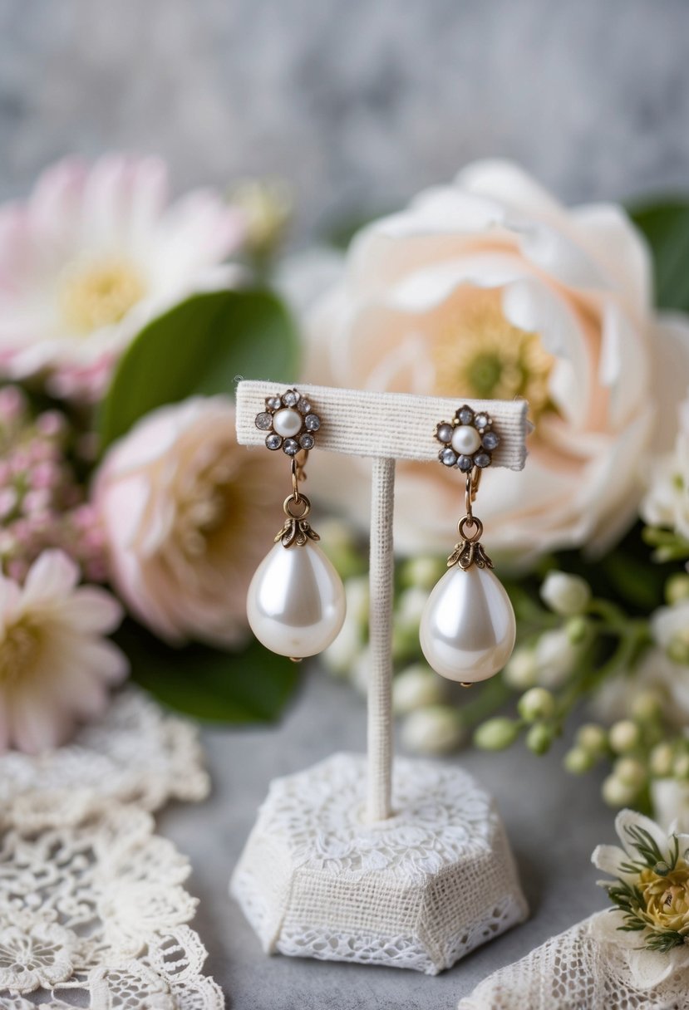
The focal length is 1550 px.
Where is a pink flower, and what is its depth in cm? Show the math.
Position in the image: (189, 519)
Opposite edges: (187, 400), (189, 636)
Apparent size = sqrt((189 - 187)^2 + (636 - 400)^2) = 236 px
True size: about 4.5 cm
Distance = focal length * true size / apparent size = 1550 * 4.5 / 236 = 29.6 cm
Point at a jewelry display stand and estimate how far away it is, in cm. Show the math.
Position in the image: (371, 806)
Opposite edges: (376, 963), (384, 394)
Apparent size = sqrt((384 - 376)^2 + (963 - 394)^2) = 569 px
True size: about 8.5 cm
Distance = focal length * true size / apparent size = 1550 * 8.5 / 569 = 23.2 cm
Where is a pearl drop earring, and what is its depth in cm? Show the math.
Position in the image: (471, 578)
Opposite edges: (467, 406), (469, 685)
Apparent size = sqrt((469 - 467)^2 + (685 - 406)^2) = 279 px
True size: about 3.9 cm
Distance = focal length * true size / apparent size = 1550 * 3.9 / 279 = 21.7 cm
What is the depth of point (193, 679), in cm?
30.5
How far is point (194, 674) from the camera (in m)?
0.307
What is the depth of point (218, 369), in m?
0.313
